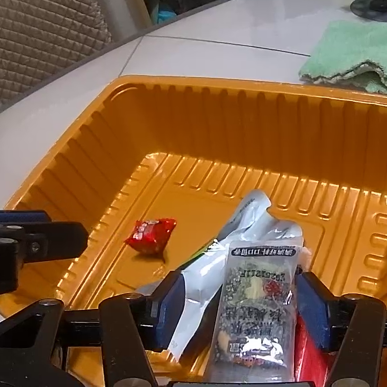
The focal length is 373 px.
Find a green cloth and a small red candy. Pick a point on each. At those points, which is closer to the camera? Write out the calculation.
Green cloth: pixel (371, 58), depth ≈ 31.2 cm
Small red candy: pixel (150, 235), depth ≈ 24.4 cm
Comparison: 24.4 < 31.2
Closer: small red candy
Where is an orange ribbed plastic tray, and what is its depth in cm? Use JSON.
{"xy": [341, 106], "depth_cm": 22.4}
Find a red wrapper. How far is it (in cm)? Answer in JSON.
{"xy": [309, 359], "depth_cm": 15.8}
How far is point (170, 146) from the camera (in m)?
0.316
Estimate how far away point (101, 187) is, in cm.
28.8
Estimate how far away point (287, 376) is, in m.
0.150
